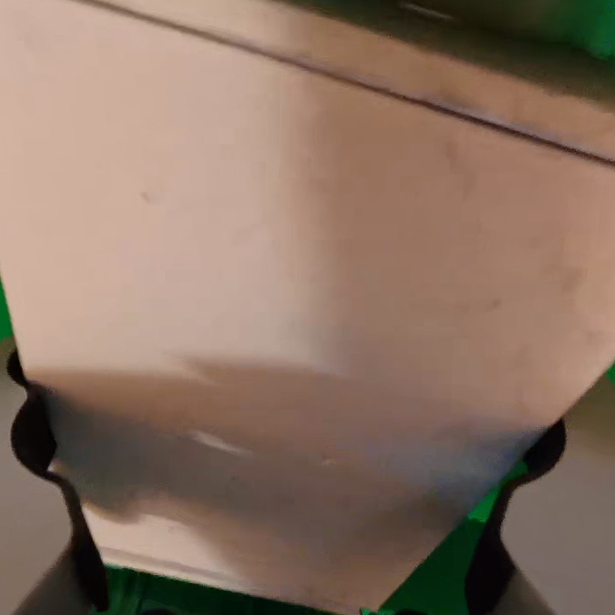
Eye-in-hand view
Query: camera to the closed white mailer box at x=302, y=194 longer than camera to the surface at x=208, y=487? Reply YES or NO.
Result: NO
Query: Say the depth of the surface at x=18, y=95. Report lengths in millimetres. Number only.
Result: 66
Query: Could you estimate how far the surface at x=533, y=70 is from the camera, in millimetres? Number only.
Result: 70
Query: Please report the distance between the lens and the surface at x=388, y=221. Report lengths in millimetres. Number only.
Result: 72
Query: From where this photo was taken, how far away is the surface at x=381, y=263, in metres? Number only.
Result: 0.076
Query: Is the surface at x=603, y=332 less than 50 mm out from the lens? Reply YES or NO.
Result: NO
